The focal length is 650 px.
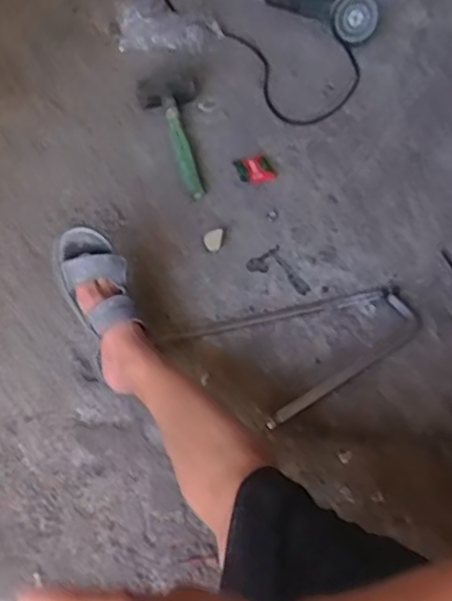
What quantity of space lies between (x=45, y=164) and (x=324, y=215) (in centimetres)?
56.5

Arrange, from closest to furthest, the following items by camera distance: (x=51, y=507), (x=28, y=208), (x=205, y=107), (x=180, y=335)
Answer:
(x=51, y=507)
(x=180, y=335)
(x=28, y=208)
(x=205, y=107)

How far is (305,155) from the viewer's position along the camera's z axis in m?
1.34

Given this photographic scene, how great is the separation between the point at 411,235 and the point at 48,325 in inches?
26.01

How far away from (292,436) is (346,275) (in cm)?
33.0

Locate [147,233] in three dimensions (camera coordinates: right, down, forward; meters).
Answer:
(-0.148, -0.123, 1.219)

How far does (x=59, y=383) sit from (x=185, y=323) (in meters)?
0.23

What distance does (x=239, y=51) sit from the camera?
1.52m

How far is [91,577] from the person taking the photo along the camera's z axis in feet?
2.74

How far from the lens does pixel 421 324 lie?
1.11 meters

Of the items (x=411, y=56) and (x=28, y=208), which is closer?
(x=28, y=208)

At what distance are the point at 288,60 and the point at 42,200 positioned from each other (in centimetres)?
64.0

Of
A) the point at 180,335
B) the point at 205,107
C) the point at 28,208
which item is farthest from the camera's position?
the point at 205,107

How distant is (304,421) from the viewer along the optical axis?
3.218 feet

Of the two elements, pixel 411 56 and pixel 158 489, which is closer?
pixel 158 489

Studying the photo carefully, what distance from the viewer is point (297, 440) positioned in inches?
38.05

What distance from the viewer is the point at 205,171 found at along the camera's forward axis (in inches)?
51.22

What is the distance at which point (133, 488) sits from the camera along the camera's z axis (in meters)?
0.91

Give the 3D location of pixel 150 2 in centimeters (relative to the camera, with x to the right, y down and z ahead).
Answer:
(-17.9, -68.4, 156.5)

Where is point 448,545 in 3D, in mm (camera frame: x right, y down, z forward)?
(304, 338, 909)

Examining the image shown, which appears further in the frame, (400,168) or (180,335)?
(400,168)

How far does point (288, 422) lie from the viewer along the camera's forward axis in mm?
976

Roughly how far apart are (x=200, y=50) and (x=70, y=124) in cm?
35.6
